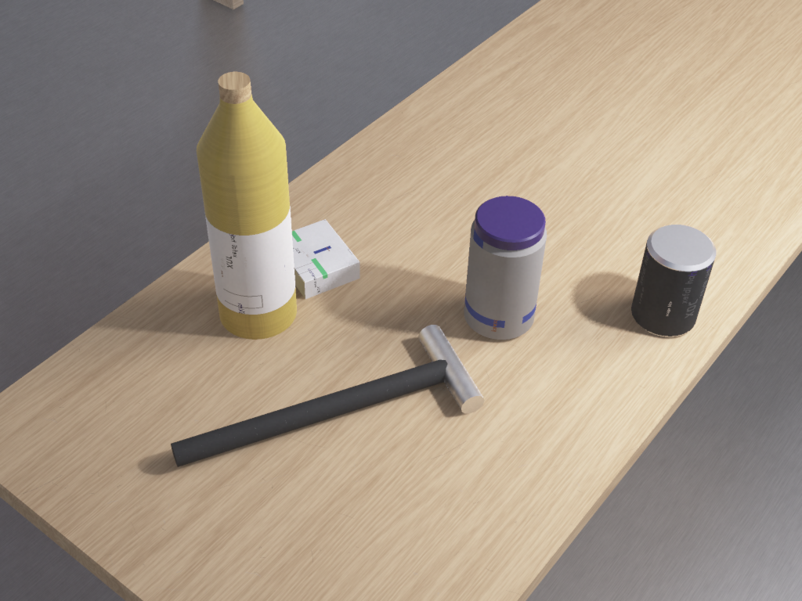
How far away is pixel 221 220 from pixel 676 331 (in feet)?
1.691

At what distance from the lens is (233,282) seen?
46.06 inches

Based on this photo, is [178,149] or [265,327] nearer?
[265,327]

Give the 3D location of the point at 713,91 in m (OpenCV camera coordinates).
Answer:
(0.448, -0.299, 1.586)

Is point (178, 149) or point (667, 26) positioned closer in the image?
point (667, 26)

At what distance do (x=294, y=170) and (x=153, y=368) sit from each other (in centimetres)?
148.6

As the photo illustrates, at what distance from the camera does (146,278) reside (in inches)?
93.13

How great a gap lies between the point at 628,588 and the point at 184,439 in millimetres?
1028

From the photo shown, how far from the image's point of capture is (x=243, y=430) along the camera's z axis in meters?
1.109

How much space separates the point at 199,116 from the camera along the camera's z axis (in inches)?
109.43

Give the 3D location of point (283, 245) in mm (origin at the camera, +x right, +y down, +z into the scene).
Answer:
(-123, -58, 1156)

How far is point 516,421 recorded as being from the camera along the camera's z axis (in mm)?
1154

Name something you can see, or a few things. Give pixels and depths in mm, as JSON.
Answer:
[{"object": "bottle", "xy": [247, 214], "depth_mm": 1100}, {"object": "hammer", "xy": [343, 402], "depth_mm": 1139}]

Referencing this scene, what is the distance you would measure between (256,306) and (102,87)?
1864mm

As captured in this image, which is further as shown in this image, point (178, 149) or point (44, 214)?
point (178, 149)

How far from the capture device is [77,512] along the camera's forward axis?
3.496 ft

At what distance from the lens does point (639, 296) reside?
4.039 ft

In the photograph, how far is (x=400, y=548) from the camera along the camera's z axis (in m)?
1.044
